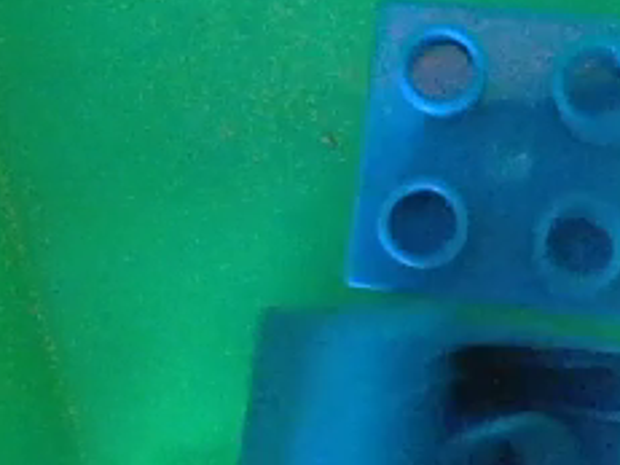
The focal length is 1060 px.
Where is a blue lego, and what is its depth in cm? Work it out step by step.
Location: (513, 141)
Edge pixels: (493, 301), (529, 15)
Size in the image = √((529 - 493)² + (301 - 15)²) = 288 px
Physical size ≈ 3.0 cm
Distance from the camera = focal length × physical size / size in the image = 1060 × 3.0 / 288 = 11.0 cm
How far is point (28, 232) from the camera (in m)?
0.16
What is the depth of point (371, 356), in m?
0.11
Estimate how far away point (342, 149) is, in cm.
15.3
